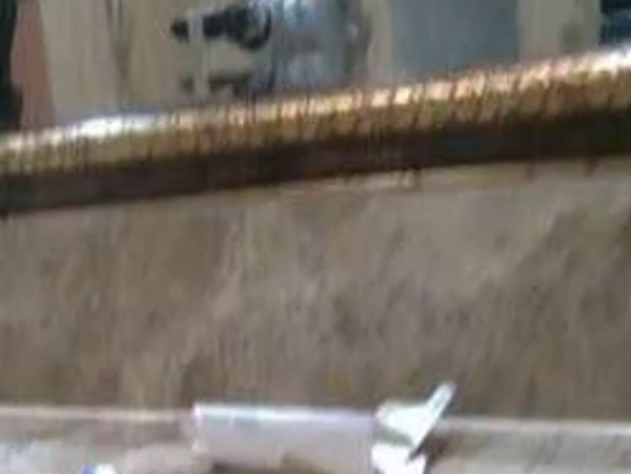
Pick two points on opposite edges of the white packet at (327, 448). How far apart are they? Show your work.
Physical size: about 15.1 cm
Edge pixels: (201, 459), (428, 440)
Size in pixels = sqrt((428 - 201)^2 + (459 - 440)^2) = 228 px
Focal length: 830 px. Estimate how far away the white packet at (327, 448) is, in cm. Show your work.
Distance = focal length * physical size / size in pixels = 830 * 15.1 / 228 = 55.0 cm
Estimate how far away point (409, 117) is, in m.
0.528
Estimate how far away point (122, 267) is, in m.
0.648
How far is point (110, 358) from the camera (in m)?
0.670
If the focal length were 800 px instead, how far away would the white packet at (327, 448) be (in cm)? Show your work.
Distance = focal length * physical size / size in pixels = 800 * 15.1 / 228 = 53.0 cm
